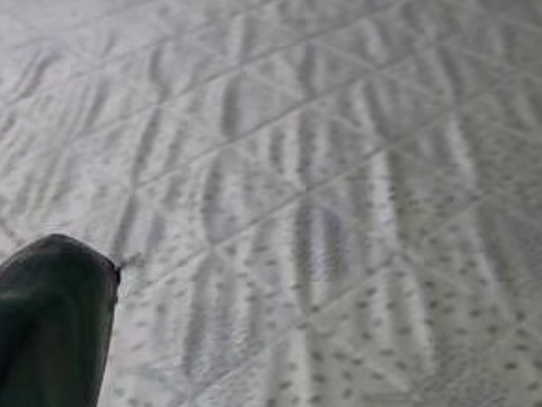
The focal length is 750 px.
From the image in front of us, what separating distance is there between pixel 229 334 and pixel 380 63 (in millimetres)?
369

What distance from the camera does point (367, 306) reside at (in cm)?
49.9

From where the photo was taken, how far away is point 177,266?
53.3 cm

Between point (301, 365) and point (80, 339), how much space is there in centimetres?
38.8

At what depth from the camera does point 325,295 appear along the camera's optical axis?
0.507 m

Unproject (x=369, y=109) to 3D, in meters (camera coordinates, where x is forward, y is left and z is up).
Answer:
(0.682, -0.090, 0.084)

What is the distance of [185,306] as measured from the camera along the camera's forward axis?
50.3 centimetres

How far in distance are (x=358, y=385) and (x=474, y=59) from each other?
420 millimetres

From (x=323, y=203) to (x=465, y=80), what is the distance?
0.231 metres

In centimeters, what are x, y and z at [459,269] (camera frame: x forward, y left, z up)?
(52.2, -13.4, -4.8)

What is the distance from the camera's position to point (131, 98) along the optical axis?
0.708 metres

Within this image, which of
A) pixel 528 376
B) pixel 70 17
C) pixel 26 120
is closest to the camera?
pixel 528 376

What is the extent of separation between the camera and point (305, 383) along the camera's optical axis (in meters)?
0.452

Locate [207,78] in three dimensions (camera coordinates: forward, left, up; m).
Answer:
(0.730, 0.061, 0.119)

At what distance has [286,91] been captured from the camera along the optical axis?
0.710 meters

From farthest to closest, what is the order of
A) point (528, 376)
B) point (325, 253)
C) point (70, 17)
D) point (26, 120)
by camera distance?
point (70, 17)
point (26, 120)
point (325, 253)
point (528, 376)

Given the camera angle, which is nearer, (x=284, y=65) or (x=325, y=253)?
(x=325, y=253)

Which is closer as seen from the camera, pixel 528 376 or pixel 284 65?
pixel 528 376

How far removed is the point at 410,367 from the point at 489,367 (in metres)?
0.050

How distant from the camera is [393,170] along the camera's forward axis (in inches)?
24.09

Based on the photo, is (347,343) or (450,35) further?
(450,35)

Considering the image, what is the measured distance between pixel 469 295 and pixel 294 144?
21.4 cm

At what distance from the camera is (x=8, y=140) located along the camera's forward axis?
26.09 inches
